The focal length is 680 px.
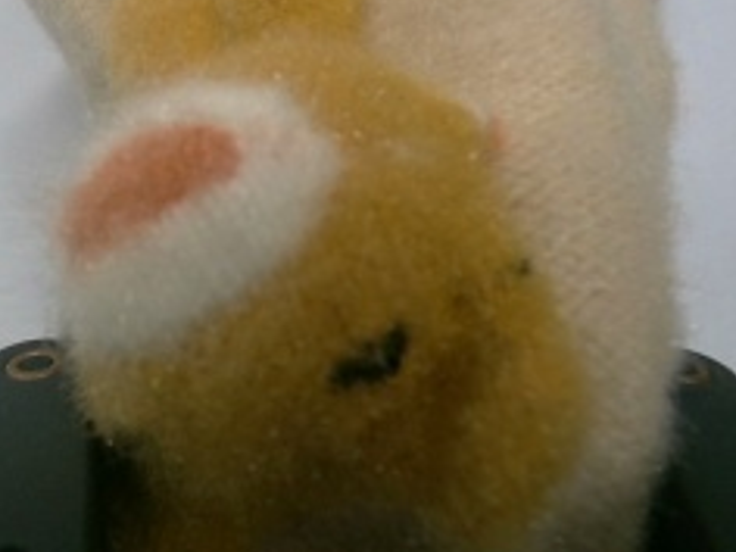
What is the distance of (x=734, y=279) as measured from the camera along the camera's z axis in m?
0.17

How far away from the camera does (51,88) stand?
0.15 meters

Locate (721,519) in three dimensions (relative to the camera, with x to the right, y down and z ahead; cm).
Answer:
(2.9, 2.1, 6.1)

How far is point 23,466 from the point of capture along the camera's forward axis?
0.203 ft

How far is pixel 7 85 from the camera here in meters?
0.15

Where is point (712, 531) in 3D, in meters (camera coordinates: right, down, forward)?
(0.028, 0.021, 0.060)

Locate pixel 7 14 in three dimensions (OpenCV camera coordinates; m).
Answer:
(-0.089, -0.065, 0.157)

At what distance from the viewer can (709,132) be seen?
0.583 feet

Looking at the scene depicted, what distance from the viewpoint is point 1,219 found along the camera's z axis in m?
0.14

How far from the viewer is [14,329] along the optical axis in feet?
0.46

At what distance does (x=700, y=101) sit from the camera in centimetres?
18.0

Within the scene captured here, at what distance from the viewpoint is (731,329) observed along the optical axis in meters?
0.17
